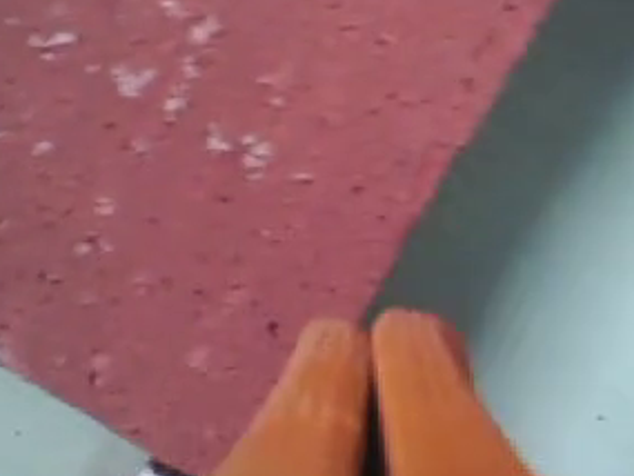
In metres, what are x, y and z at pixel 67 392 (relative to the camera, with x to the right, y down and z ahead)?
(-0.045, 0.027, 0.206)

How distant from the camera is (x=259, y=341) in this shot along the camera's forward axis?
20.0cm

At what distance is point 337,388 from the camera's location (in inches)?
3.94

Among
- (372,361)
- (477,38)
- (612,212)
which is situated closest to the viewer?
(372,361)

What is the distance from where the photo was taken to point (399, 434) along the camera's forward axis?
93 millimetres

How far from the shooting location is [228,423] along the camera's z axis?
0.667 feet

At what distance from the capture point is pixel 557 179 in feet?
0.767

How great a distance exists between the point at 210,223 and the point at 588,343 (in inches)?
3.65

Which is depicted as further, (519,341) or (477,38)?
(519,341)

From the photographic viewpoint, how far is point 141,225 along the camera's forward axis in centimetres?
19.9

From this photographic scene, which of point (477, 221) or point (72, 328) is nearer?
point (72, 328)

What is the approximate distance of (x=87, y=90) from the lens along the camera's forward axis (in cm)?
19.6

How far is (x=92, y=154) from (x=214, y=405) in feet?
0.164

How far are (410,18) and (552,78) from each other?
56 millimetres

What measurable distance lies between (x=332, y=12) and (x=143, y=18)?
33 mm

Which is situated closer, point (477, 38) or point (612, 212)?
point (477, 38)

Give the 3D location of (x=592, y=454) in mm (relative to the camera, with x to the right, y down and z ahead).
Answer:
(61, 47, 245)

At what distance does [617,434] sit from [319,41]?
0.377 feet

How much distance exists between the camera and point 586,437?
24.5 cm

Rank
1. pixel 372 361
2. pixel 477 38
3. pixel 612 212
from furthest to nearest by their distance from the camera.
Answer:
1. pixel 612 212
2. pixel 477 38
3. pixel 372 361

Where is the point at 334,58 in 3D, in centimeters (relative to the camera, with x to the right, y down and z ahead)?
(0.3, -3.1, 18.8)

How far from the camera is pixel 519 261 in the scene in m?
0.239

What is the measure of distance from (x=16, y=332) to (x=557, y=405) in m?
0.115
